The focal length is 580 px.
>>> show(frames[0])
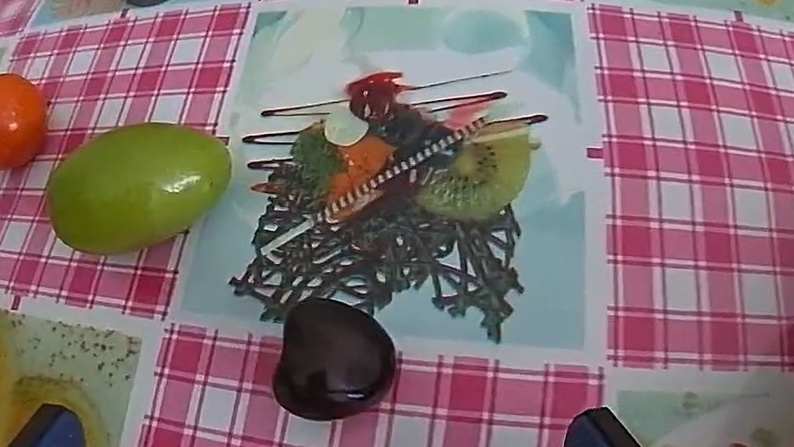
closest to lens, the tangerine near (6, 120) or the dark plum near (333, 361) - The dark plum
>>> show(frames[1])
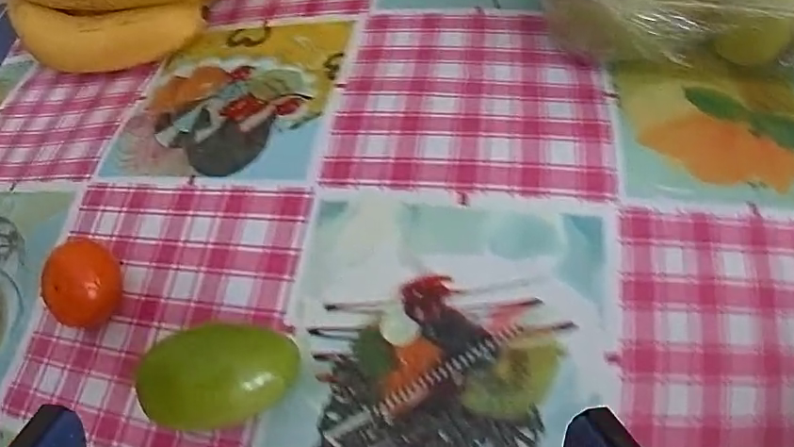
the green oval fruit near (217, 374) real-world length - 58 mm
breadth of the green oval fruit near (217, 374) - 36 mm
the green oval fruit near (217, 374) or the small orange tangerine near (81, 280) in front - The green oval fruit
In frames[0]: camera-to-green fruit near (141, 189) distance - 155 mm
